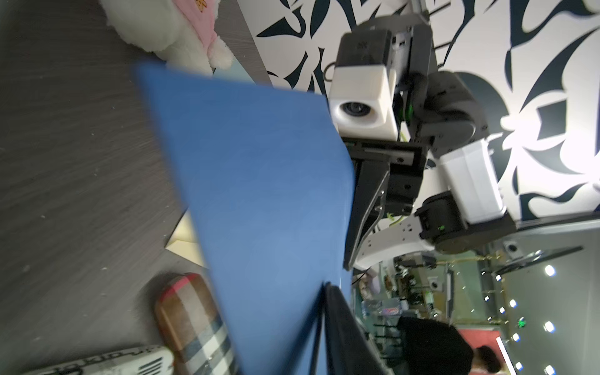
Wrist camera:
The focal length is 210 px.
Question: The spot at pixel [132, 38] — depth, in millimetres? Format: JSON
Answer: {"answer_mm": 219}

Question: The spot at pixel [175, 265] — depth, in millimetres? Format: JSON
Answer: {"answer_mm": 288}

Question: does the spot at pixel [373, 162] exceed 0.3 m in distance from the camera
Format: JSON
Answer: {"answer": false}

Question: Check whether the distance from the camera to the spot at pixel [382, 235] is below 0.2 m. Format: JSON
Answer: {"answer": false}

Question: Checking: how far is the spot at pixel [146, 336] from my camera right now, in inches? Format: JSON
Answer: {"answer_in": 9.6}

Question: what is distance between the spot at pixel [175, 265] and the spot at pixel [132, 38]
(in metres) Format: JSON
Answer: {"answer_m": 0.259}

